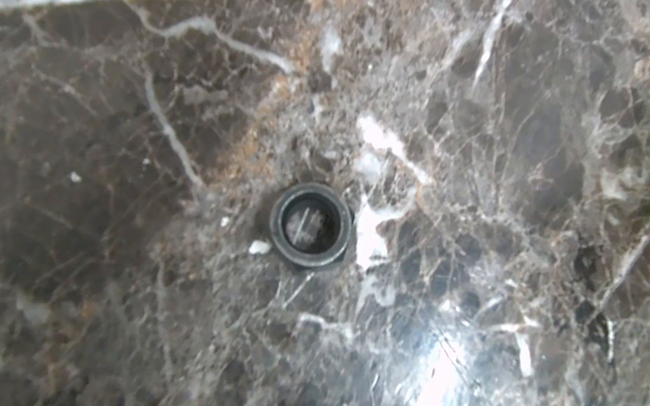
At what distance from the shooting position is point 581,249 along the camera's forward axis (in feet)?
0.382

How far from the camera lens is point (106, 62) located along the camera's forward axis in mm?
119

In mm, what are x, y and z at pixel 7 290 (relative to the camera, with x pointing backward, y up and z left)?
(-102, -20, 75)

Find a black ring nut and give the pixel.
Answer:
(311, 225)

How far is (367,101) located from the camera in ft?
0.403

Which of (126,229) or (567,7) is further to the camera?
(567,7)

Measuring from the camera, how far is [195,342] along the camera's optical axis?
10.2 cm

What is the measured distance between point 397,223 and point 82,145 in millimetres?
86

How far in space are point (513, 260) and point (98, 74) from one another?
5.04 inches

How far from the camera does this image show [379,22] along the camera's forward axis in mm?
130

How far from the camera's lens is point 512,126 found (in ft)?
0.410

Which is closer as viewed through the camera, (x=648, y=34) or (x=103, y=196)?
(x=103, y=196)

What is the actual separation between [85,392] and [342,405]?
6.2 centimetres

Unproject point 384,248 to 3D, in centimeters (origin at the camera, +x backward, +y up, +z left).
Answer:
(-11.1, -1.2, -1.7)

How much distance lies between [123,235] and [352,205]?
0.060 metres

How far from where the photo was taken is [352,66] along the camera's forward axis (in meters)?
0.125

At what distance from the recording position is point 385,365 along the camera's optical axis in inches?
4.06
